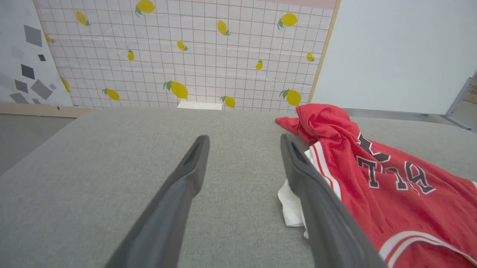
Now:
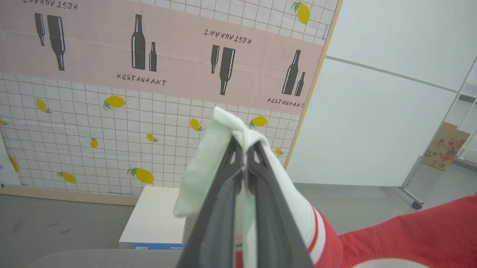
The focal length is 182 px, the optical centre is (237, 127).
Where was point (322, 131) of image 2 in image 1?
[357, 43]
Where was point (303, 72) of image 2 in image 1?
out of view
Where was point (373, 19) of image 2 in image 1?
out of view
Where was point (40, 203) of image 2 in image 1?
hidden
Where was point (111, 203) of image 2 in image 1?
hidden
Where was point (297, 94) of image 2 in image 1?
out of view
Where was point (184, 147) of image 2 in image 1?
[213, 55]
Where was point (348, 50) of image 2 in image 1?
out of view
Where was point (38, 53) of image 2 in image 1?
out of view
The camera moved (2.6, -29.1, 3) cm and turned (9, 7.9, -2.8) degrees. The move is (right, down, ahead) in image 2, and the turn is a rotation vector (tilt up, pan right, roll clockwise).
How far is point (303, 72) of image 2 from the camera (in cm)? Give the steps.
In image 1: out of view, so can't triangulate
Depth ≈ 74.9 cm
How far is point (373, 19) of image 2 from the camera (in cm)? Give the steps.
In image 1: out of view, so can't triangulate
Depth ≈ 87.1 cm
